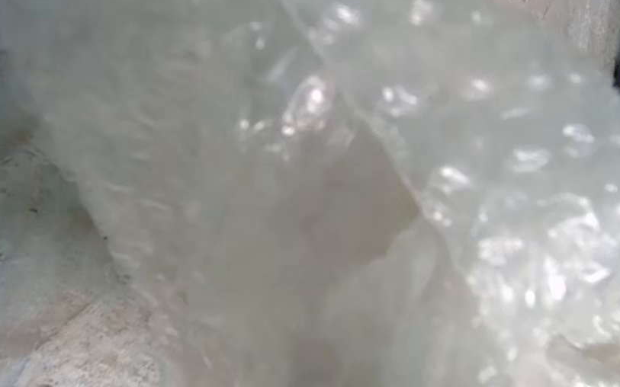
### Range to point column 30, row 339, in m? Just the number.
0.141

### What's the distance from my viewpoint to point column 37, row 348, in m? Just the number.
0.142

### Which is farther out, point column 1, row 8 or point column 136, row 270?
point column 136, row 270

### What depth does the camera see point column 92, row 191 at, in m? Just the number.
0.148

### Find the depth of point column 101, row 363. I need it in m. Just the number.
0.151

### please estimate depth for point column 71, row 234
I need it in m. Just the number.
0.144

